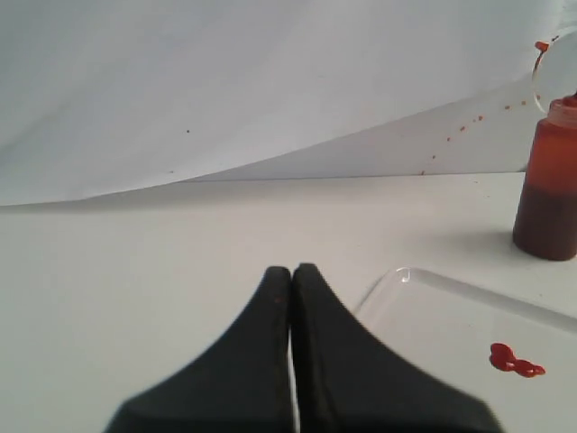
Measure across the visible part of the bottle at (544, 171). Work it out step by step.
Real span ≈ 15.2 cm
Edges: (544, 118), (544, 258)
Span in the image = 258 − 118 = 140 px
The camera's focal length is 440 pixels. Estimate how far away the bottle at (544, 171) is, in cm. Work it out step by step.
Depth = focal length × real span / span in the image = 440 × 15.2 / 140 = 47.8 cm
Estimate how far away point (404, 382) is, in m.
0.066
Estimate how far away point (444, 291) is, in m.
0.440
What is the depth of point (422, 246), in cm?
52.0
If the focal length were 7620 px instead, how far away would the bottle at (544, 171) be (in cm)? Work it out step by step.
Depth = focal length × real span / span in the image = 7620 × 15.2 / 140 = 827.3 cm
